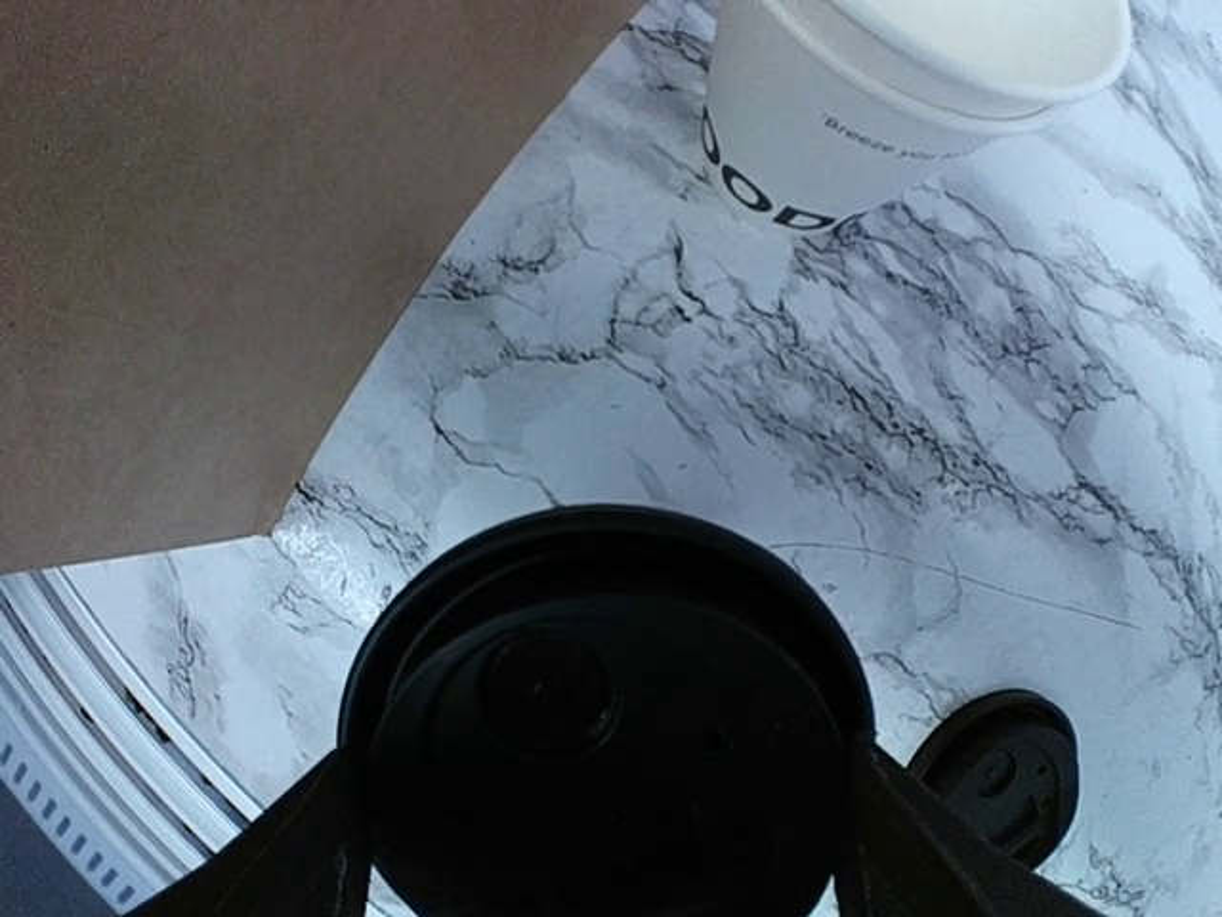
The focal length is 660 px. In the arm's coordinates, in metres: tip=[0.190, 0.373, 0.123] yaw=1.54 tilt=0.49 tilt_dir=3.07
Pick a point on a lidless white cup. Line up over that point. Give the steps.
Lidless white cup: pixel (842, 100)
Going straight down, the gripper lands at: (603, 787)
Offset right in the image ≈ 0.048 m
Offset up in the image ≈ 0.121 m
Image right, in the arm's axes = (cos(yaw), sin(yaw)) = (cos(1.54), sin(1.54)) = (0.031, 1.000)
Image up, in the arm's axes = (-sin(yaw), cos(yaw)) = (-1.000, 0.031)
Move = offset right × image right + offset up × image up = 0.048 × (0.031, 1.000) + 0.121 × (-1.000, 0.031) = (-0.120, 0.052) m
Target = tip + move = (0.190, 0.373) + (-0.120, 0.052) = (0.070, 0.425) m
Distance to move = √((-0.120)² + 0.052²) = 0.131 m
Lined up to begin with (within 0.02 m)? 0.131 ≥ 0.02, so no
